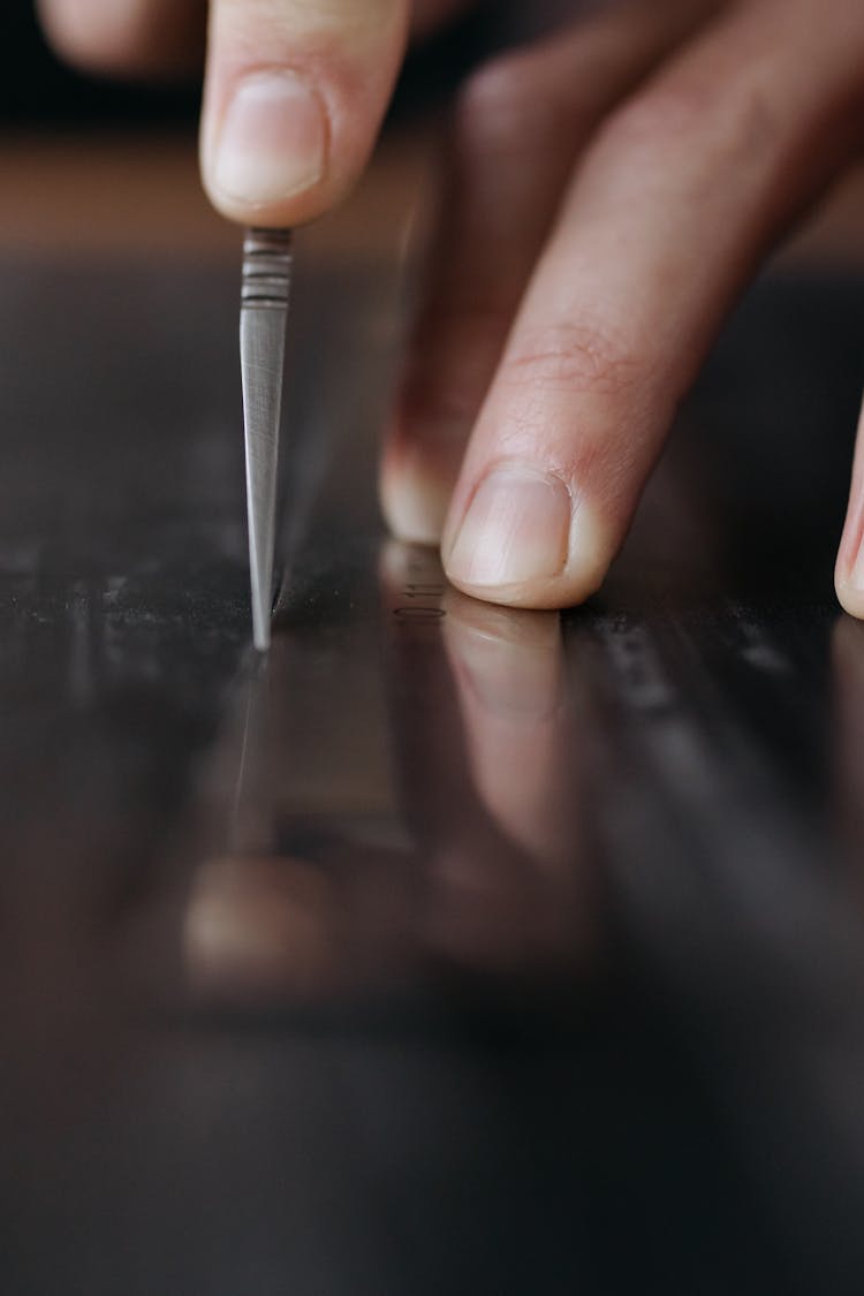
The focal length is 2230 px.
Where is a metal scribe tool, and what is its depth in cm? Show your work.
Pixel: (263, 396)
Edges: (259, 650), (267, 229)
Apparent size = √((267 - 259)² + (650 - 229)²) = 421 px
Physical size ≈ 4.0 cm
Depth = focal length · physical size / apparent size = 2230 · 4.0 / 421 = 21.2 cm
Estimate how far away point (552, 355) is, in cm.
23.9
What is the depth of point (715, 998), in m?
0.154
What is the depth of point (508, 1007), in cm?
15.1
